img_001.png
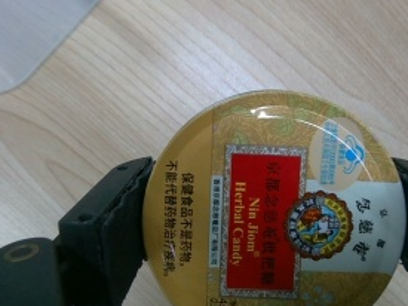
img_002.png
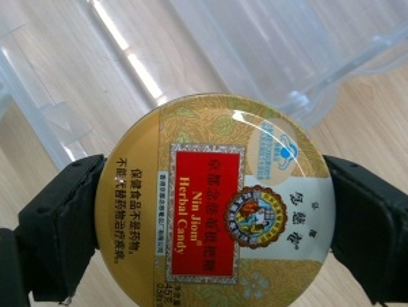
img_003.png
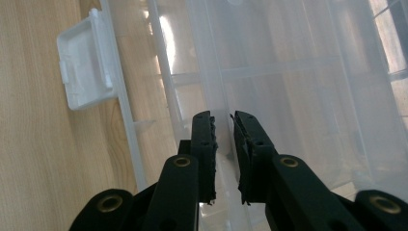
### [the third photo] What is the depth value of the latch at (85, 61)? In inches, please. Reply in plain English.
Depth: 6.9 inches.

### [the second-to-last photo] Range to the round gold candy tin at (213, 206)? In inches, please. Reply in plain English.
It's about 3.1 inches away.

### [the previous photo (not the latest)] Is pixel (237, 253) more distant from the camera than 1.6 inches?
Yes.

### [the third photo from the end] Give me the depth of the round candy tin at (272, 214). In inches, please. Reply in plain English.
It's roughly 3.0 inches from the lens.

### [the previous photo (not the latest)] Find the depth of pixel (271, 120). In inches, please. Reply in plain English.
That's 3.2 inches.

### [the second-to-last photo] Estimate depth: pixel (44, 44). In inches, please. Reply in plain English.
The depth is 10.7 inches.

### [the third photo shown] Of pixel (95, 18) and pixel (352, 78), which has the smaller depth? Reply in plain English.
Going with pixel (95, 18).

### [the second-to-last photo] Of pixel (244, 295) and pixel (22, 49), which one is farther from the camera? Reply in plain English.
I think pixel (22, 49).

